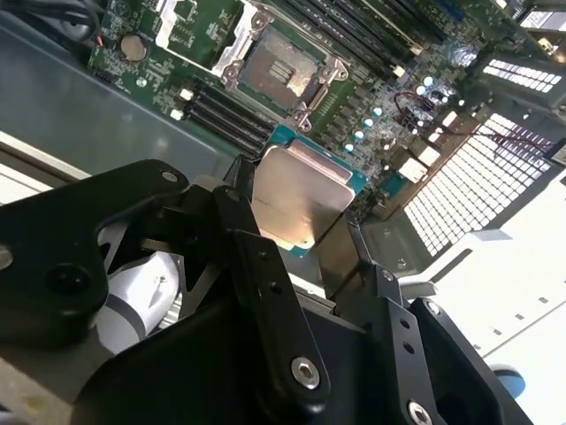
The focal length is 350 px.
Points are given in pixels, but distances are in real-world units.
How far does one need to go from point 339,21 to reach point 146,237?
263 mm

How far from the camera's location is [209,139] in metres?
0.34

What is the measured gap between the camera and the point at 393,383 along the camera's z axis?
2.77 inches

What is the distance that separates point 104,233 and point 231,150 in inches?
10.74

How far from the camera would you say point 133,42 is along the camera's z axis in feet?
0.95

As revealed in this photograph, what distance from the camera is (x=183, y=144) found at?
320mm

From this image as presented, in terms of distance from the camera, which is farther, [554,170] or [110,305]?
[110,305]

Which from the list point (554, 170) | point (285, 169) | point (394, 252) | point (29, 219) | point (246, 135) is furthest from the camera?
point (246, 135)

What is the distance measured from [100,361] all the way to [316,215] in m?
0.10

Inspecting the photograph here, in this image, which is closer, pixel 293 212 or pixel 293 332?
pixel 293 332

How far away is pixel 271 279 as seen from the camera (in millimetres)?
80

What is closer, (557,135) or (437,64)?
(557,135)

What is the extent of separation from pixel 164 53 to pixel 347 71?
15.9 cm

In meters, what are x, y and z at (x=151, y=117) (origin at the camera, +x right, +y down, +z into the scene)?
(-0.119, -0.086, 0.318)

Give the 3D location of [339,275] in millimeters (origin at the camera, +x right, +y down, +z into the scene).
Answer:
(22, 24, 133)

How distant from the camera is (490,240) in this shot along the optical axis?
23.4 centimetres

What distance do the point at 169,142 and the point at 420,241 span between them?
235 mm

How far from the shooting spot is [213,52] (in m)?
0.30

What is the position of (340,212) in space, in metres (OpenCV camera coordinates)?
(0.025, 0.000, 0.150)

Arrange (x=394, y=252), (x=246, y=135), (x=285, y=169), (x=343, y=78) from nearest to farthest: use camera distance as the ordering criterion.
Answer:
(x=285, y=169), (x=394, y=252), (x=343, y=78), (x=246, y=135)

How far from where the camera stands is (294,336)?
0.223ft

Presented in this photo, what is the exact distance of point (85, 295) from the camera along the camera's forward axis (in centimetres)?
6.0

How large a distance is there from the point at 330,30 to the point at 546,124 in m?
0.17
